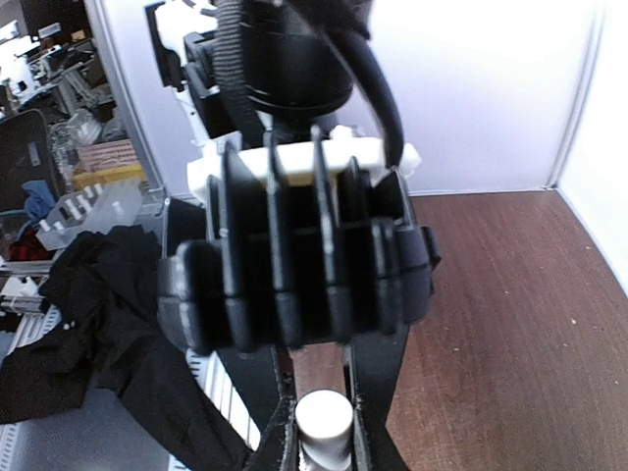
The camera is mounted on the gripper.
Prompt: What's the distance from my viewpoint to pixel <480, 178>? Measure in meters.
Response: roughly 0.746 m

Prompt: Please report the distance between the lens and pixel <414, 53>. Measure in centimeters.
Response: roughly 54.5 cm

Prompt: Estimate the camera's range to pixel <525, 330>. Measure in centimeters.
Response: roughly 45.6 cm

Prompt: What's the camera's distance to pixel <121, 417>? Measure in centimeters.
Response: roughly 39.1 cm

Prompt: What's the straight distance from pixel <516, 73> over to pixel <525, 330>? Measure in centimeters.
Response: roughly 51.2 cm

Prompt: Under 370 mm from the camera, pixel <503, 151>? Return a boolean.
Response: false

